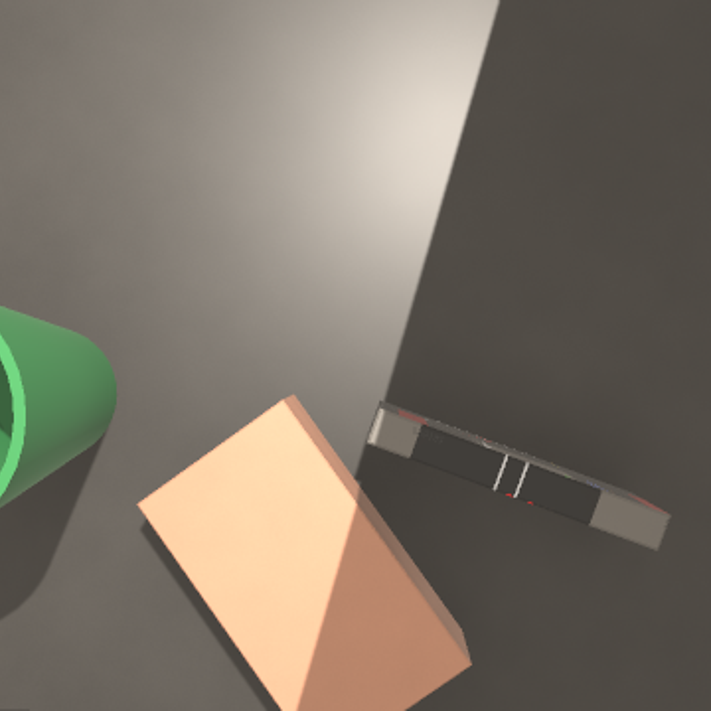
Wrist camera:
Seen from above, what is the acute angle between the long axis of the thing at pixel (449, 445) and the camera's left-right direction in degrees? 20
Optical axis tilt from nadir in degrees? 2
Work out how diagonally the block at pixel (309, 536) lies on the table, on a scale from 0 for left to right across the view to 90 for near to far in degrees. 54
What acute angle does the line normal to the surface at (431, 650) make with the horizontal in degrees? 90
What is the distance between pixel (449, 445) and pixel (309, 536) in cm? 5.3
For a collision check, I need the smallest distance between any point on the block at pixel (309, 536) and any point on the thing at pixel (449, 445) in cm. 1.4
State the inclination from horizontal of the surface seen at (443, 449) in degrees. 0
